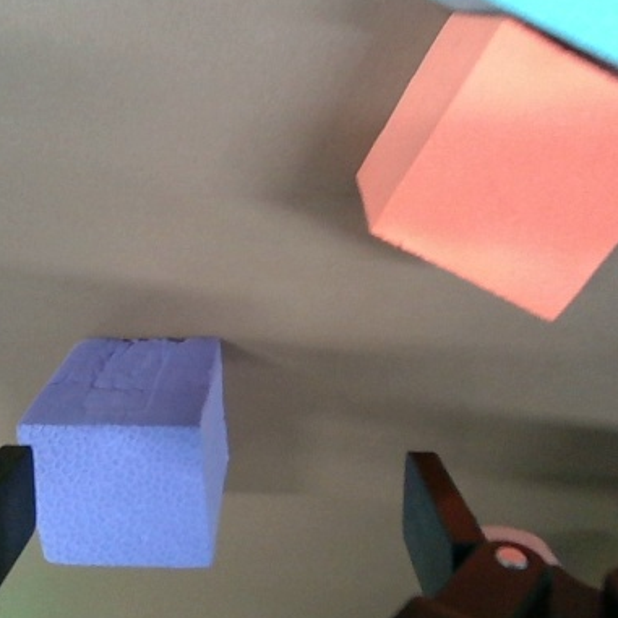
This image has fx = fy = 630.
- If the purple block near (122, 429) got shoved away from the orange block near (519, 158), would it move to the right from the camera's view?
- No.
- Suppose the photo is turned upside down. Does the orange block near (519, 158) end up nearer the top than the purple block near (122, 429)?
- No.
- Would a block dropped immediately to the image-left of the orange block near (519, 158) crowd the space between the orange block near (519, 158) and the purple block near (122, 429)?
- Yes.
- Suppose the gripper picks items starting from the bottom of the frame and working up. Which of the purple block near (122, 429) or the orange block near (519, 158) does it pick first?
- The purple block.
